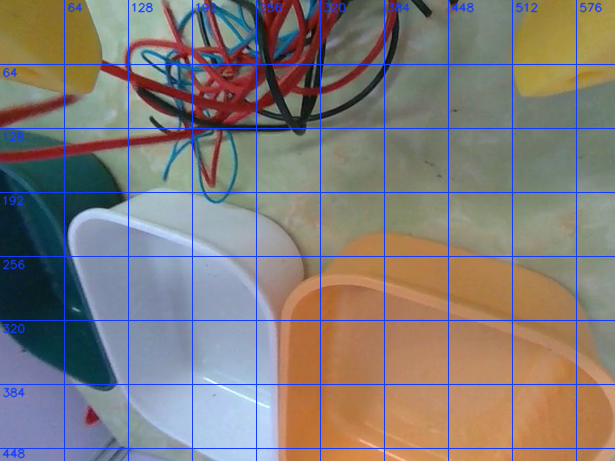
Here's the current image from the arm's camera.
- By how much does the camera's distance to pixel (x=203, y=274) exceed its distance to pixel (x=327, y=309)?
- Around 62 mm.
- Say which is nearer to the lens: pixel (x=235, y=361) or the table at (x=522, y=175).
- The table at (x=522, y=175).
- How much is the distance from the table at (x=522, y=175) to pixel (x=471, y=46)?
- Around 66 mm.
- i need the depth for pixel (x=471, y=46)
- Around 181 mm.
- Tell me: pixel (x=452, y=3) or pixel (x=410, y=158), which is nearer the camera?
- Pixel (x=452, y=3).
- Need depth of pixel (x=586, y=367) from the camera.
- Around 162 mm.
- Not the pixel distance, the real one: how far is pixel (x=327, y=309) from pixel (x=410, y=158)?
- Around 118 mm.
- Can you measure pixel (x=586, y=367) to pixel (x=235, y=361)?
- Around 296 mm.
